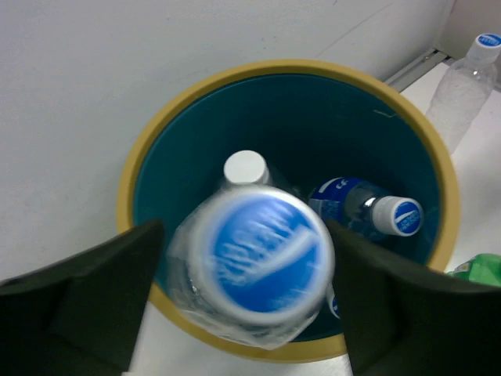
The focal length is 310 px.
The jaws are nearer to one of the blue printed cap near <261, 258> and the bin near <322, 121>, namely the blue printed cap.
To line up with the bottle near <466, 84>, the gripper must shift right.
The z-distance from the camera to the bottle near <466, 84> is 39 cm.
